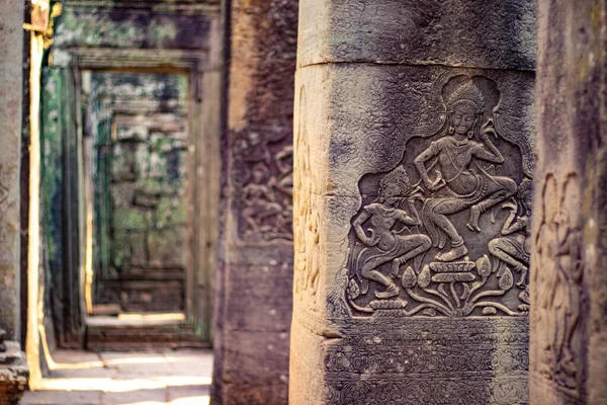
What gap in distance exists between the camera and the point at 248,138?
20.5 feet

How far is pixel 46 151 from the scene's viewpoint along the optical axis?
900cm

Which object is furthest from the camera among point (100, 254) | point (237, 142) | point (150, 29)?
point (100, 254)

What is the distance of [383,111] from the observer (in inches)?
159

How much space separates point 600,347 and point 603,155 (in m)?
0.47

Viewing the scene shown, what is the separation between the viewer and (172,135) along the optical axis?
1477cm

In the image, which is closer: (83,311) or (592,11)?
(592,11)

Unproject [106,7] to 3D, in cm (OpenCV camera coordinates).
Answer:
(-167, -165, 909)

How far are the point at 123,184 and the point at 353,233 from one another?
11041mm

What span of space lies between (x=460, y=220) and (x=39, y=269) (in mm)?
3908

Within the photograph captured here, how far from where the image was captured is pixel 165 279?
1477 cm

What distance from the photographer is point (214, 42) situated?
9.14 metres

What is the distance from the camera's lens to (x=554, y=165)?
286 cm

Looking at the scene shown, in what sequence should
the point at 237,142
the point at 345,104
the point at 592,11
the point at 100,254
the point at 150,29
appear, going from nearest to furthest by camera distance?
the point at 592,11
the point at 345,104
the point at 237,142
the point at 150,29
the point at 100,254

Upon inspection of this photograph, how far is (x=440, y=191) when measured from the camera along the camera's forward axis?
4.17 m

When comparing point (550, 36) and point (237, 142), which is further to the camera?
point (237, 142)

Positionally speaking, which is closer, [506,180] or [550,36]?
[550,36]

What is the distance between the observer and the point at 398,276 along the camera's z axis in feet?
13.5

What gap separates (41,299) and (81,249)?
2.11 meters

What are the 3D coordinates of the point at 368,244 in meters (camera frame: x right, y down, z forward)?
(0.25, 0.16, 4.06)

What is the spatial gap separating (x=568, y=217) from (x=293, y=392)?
74.9 inches

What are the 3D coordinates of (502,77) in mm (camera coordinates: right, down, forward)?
(779, -489, 4203)

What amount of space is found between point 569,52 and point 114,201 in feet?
40.6
